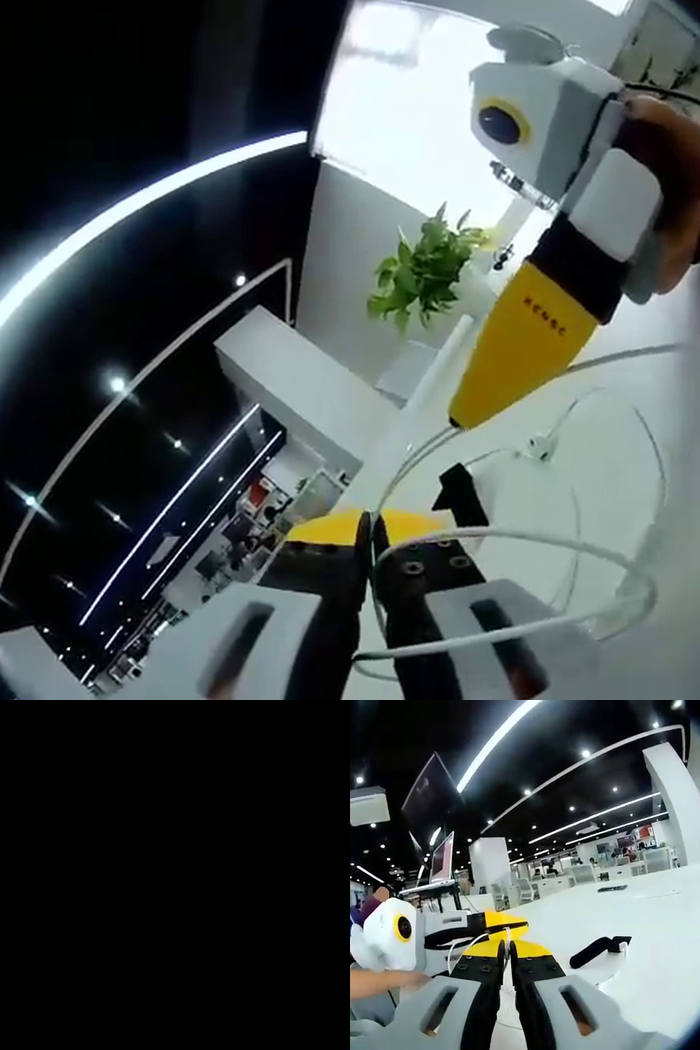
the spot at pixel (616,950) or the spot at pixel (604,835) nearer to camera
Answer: It's the spot at pixel (616,950).
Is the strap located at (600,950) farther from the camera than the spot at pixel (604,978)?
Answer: yes
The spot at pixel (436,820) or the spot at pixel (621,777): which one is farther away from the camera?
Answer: The spot at pixel (621,777) is further.
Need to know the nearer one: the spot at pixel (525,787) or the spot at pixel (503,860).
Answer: The spot at pixel (525,787) is closer.
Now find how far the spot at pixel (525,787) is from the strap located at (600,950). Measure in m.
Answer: They're about 3.41 meters apart.
